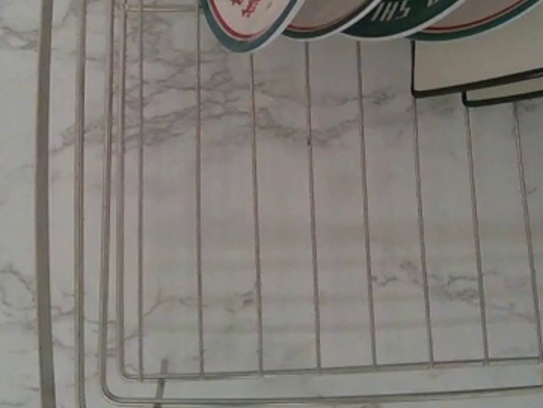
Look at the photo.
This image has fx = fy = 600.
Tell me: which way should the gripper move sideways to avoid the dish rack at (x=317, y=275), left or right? left
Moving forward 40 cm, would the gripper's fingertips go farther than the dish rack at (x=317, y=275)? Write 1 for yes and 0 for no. 1
